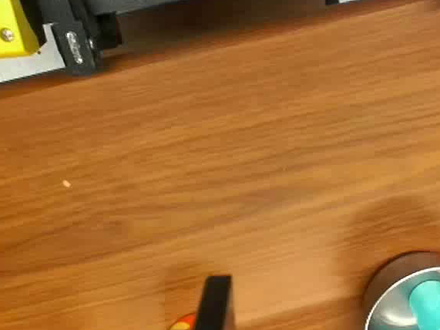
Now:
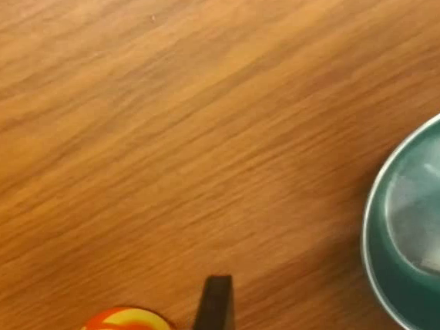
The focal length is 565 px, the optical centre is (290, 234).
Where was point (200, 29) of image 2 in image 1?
[307, 180]
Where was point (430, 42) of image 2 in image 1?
[424, 212]
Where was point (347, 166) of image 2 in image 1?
[360, 262]
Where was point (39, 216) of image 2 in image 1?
[174, 256]
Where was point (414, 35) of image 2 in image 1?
[418, 208]
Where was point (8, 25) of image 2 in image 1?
[196, 154]
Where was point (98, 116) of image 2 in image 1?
[231, 211]
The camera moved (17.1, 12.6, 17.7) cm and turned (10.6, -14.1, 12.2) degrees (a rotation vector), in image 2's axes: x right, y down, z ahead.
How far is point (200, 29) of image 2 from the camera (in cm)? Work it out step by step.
Same point in image 1: (307, 180)
Lens distortion: small
With the camera's turn undone = (307, 180) rotated by (-10.6, 14.1, -12.2) degrees = (448, 267)
Disparity in x = 448 - 200 = 248 px
Pixels from centre = 448 - 290 = 158 px
Depth = (focal length * move right - pixels from centre * move ahead) / disparity = (565 * 17.1 - 158 * 17.7) / 248 = (9661.5 - 2796.6) / 248 = 6864.9 / 248 = 27.7 cm
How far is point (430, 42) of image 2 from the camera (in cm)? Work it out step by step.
Same point in image 1: (424, 212)
Lens distortion: small
With the camera's turn undone = (424, 212) rotated by (-10.6, 14.1, -12.2) degrees = (587, 273)
Disparity in y = 273 - 42 = 231 px
Pixels from centre = 273 - 234 = 39 px
Depth = (focal length * move down - pixels from centre * move ahead) / disparity = (565 * 12.6 - 39 * 17.7) / 231 = (7119 - 690.3) / 231 = 6428.7 / 231 = 27.8 cm
